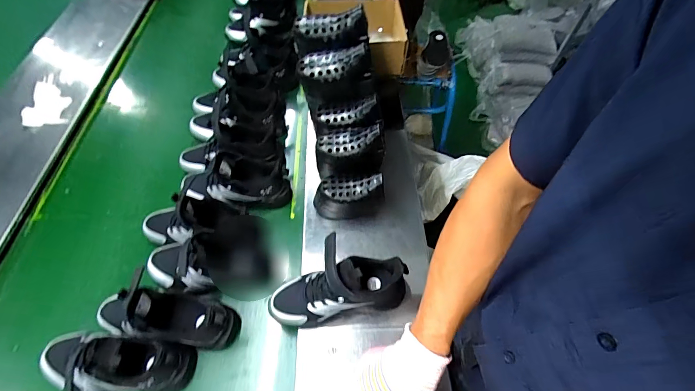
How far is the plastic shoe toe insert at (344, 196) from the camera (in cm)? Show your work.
Opposite edges: (313, 200), (384, 194)
Real size parallel to the image plane ~ 13.6 cm
Size in the image = sqrt((384 - 313)**2 + (200 - 194)**2) = 71 px
Focal length ~ 330 px
Depth = focal length * real size / size in the image = 330 * 13.6 / 71 = 63.2 cm
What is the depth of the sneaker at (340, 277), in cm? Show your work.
Opposite edges: (268, 302), (408, 270)
Real size parallel to the image plane ~ 22.9 cm
Size in the image = sqrt((408 - 268)**2 + (302 - 270)**2) = 144 px
Depth = focal length * real size / size in the image = 330 * 22.9 / 144 = 52.5 cm
